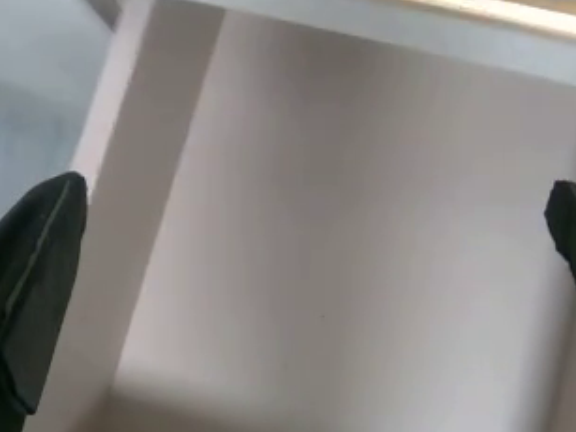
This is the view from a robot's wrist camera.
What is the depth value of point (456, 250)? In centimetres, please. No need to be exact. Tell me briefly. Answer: Point (456, 250) sits about 47 cm away.
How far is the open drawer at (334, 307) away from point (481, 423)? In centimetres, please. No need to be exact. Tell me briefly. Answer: About 14 cm.
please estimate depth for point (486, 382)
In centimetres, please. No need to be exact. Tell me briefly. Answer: Looks like 46 cm.
